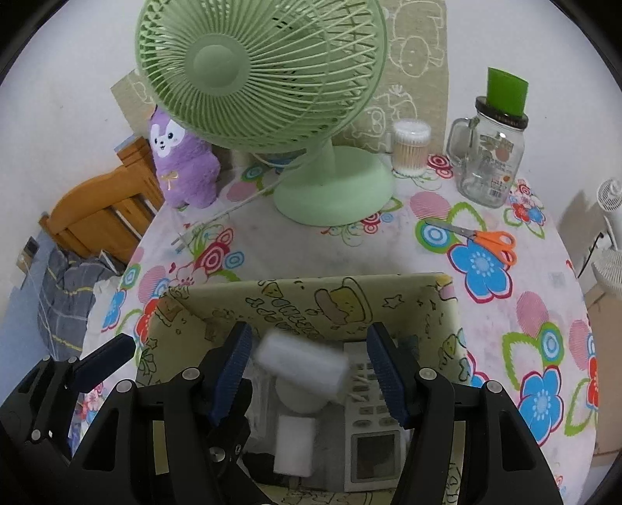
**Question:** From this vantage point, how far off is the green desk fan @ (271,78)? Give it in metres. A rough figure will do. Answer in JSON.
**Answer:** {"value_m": 0.12}

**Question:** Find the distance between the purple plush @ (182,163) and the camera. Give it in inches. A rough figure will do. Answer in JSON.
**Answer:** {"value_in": 12}

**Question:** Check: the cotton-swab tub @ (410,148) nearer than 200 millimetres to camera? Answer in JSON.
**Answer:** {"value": false}

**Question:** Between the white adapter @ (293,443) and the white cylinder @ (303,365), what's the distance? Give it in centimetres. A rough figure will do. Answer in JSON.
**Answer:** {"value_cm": 6}

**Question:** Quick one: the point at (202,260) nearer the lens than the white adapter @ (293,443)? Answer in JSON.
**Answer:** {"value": false}

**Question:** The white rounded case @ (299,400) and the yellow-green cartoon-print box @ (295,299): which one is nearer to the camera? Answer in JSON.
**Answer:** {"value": "yellow-green cartoon-print box"}

